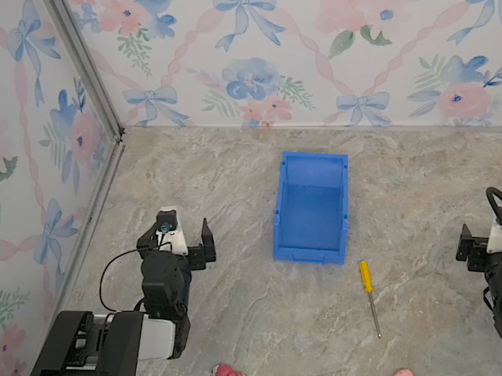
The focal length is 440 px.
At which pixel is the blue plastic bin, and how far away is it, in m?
(313, 207), 1.072 m
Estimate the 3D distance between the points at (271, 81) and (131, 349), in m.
0.796
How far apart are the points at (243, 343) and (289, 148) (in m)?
0.519
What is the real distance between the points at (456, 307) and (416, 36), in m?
0.618
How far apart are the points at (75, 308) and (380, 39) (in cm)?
89.3
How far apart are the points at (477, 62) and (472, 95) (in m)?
0.098
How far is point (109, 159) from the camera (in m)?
1.220
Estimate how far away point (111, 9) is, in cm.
98.3
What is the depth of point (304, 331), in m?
0.880
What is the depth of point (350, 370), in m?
0.836
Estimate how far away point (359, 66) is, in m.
1.104
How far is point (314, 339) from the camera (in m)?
0.873
